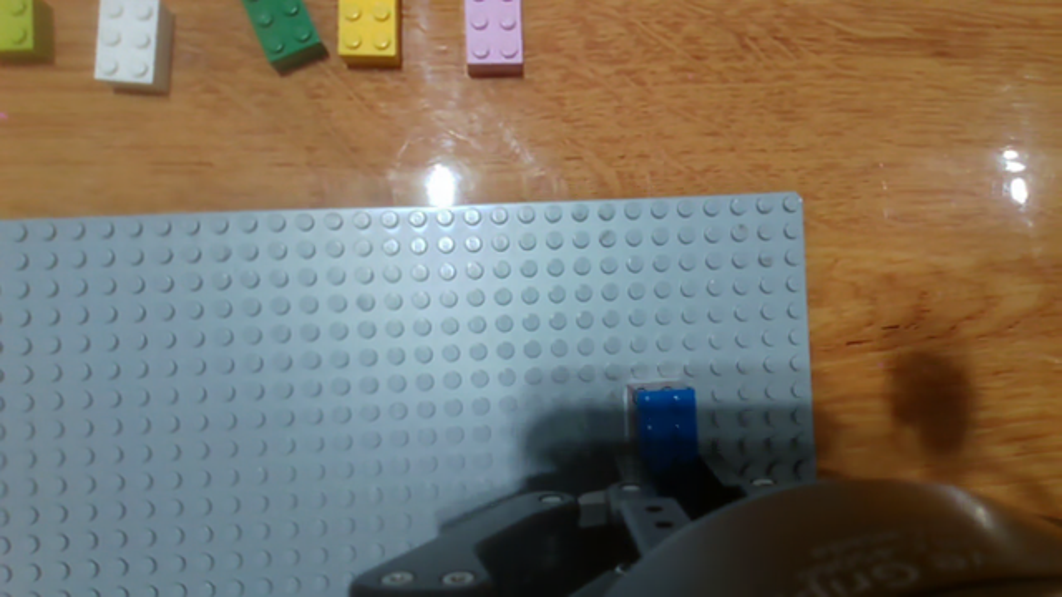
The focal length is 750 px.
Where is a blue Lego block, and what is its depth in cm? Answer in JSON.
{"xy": [666, 405], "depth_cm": 20.9}
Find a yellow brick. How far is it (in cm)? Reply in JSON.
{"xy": [370, 50], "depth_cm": 21.2}
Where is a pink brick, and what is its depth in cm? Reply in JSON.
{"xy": [500, 60], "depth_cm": 21.5}
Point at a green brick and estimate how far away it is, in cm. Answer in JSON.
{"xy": [286, 30], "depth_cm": 21.2}
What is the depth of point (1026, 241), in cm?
23.4
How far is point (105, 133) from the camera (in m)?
0.217
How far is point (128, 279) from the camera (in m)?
0.215
